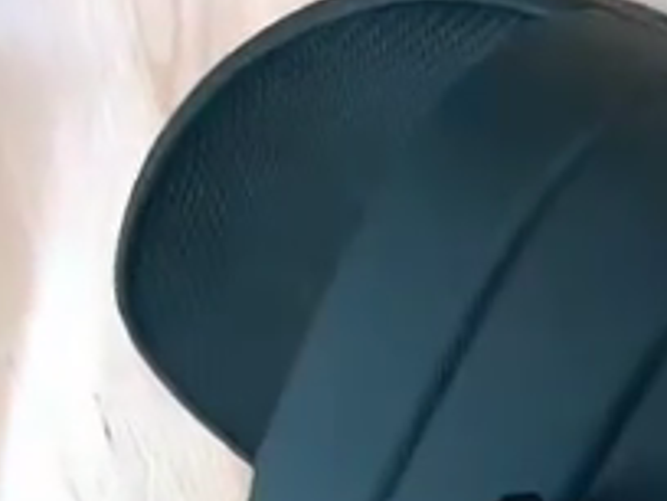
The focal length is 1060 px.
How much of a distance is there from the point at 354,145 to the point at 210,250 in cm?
3.0

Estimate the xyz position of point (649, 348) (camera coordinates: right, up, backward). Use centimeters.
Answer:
(3.2, -1.0, -10.4)

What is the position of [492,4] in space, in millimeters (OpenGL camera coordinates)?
(22, 33, -145)

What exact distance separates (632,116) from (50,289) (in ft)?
0.506

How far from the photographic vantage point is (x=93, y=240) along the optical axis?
231 mm

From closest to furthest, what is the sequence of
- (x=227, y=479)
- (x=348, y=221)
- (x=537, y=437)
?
(x=537, y=437) → (x=348, y=221) → (x=227, y=479)

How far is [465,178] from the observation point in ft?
0.398

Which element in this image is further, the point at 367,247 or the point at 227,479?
the point at 227,479

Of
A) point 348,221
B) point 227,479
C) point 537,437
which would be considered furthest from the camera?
point 227,479

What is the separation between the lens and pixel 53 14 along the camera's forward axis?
23.1 centimetres

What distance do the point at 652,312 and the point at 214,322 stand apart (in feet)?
0.277

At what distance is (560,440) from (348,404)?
0.028 meters

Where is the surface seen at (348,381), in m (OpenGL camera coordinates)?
(0.002, -0.016, -0.127)

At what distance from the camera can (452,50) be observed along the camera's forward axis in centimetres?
14.8

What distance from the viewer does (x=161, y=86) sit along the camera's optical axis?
216 mm

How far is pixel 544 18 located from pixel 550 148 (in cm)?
2.8

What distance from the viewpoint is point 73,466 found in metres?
0.242

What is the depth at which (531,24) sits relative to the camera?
13.9 centimetres

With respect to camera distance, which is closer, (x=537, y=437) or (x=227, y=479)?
(x=537, y=437)

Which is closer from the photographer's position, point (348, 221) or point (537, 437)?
point (537, 437)

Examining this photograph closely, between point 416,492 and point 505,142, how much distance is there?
0.041 metres

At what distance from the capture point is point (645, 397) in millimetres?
104

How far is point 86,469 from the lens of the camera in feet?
0.785
